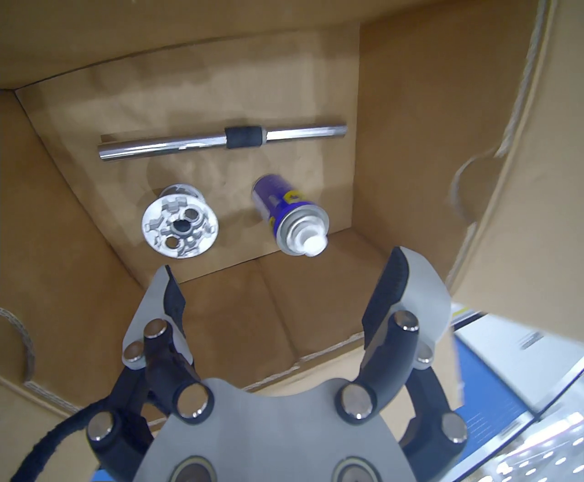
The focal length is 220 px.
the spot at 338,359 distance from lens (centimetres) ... 18.7
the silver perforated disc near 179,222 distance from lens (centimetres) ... 18.6
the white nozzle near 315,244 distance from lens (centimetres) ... 16.5
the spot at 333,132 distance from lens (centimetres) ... 22.2
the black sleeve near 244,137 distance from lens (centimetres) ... 19.6
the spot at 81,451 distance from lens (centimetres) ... 13.5
